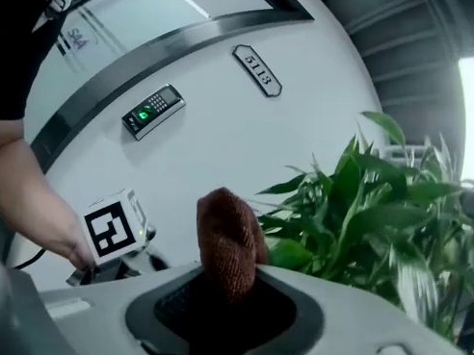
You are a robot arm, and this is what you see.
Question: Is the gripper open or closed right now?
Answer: I can't tell from this view

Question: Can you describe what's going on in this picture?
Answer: A wide, tilted view shows a pale wall with a keypad device and a number sign, next to leafy plants. In front is a pale surface with a dark rounded part and a reddish-brown, fabric-like object sticking up. On the left, someone's arm reaches toward a white cube with a black-and-white square marker.

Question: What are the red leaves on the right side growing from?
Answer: The leaves on the right are green, not red, and what they grow from isn't clearly visible.

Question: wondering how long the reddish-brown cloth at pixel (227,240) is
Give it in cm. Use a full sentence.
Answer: The overall length of the reddish-brown cloth at pixel (227,240) works out to 7.0 centimetres.

